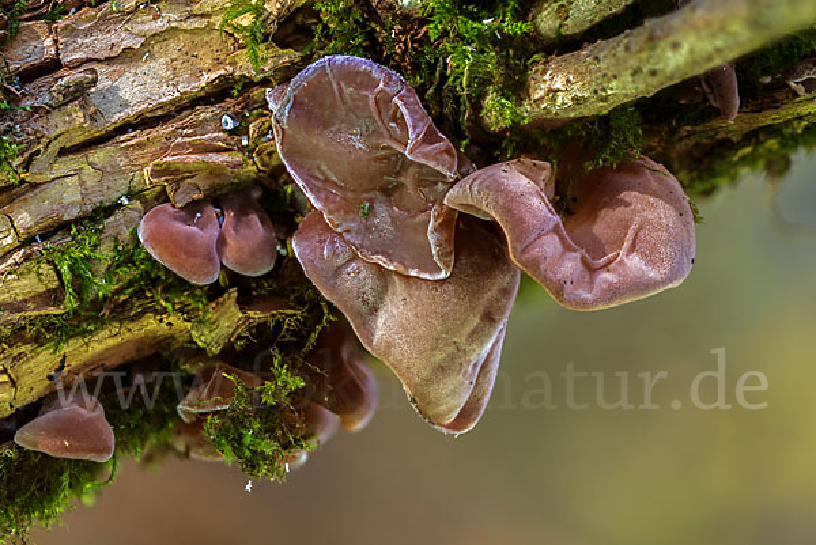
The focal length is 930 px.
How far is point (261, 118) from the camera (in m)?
0.164
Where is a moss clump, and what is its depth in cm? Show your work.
Location: (261, 426)
Endpoints: (241, 470), (287, 367)
Apparent span = sqrt((287 - 241)^2 + (470 - 367)^2) = 113 px
Real span ≈ 2.2 cm
Distance from the camera = focal length * real span / apparent span = 930 * 2.2 / 113 = 18.1 cm
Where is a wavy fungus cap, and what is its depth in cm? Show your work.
Location: (597, 231)
Endpoints: (445, 199), (692, 253)
Apparent span = sqrt((692 - 445)^2 + (253 - 199)^2) = 253 px
Real span ≈ 3.9 cm
Distance from the camera = focal length * real span / apparent span = 930 * 3.9 / 253 = 14.3 cm
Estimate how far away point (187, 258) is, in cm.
16.0
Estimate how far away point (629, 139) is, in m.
0.153
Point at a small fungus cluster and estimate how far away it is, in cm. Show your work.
Location: (446, 256)
Endpoints: (283, 162), (675, 284)
Apparent span = sqrt((675 - 283)^2 + (284 - 162)^2) = 411 px
Real span ≈ 6.7 cm
Distance from the camera = focal length * real span / apparent span = 930 * 6.7 / 411 = 15.2 cm
